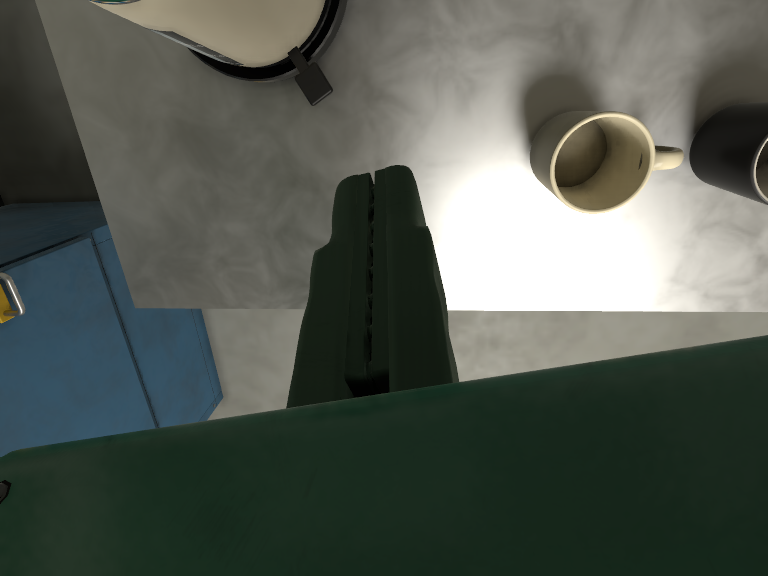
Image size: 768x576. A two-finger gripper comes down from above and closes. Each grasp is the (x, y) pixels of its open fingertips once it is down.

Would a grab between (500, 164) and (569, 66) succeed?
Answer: No

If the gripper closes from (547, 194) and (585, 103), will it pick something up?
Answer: Yes

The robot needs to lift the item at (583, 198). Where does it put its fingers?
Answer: [[545, 193], [592, 105]]

